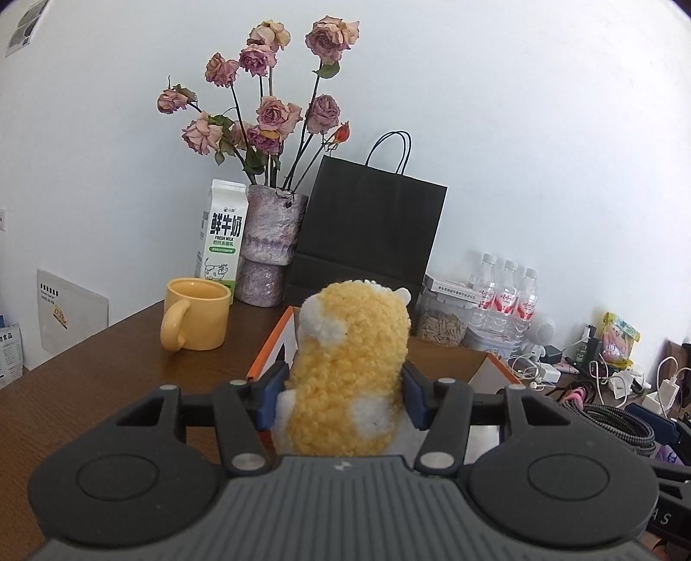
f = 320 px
does the yellow mug at (197, 319) sit closer to the lens than pixel (442, 334) does
Answer in JSON.

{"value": true}

Is distance camera to the black paper bag at (367, 229) smaller than 40 cm? Answer in JSON.

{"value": false}

farther from camera: the brown table at (108, 367) than pixel (127, 91)? Answer in JSON.

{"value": false}

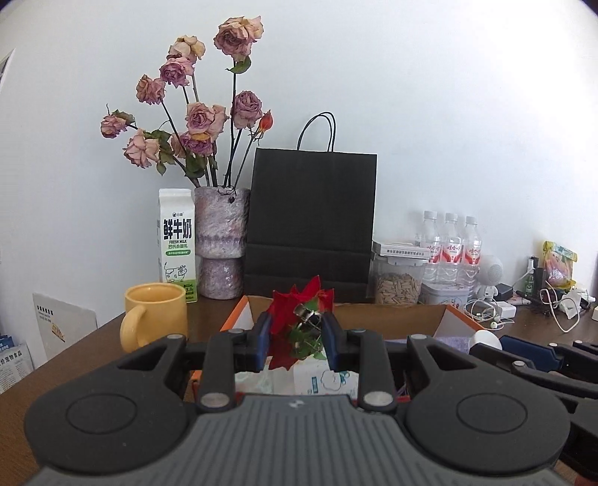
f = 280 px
does the red flower clip at (299, 318) sit closer to the lens than the black bag at (314, 217) does
Answer in JSON.

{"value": true}

Is distance camera to the open box at (441, 318) smaller than 62 cm? Answer in JSON.

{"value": true}

farther from camera: pixel (446, 110) than pixel (162, 469)? Answer in JSON.

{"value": true}

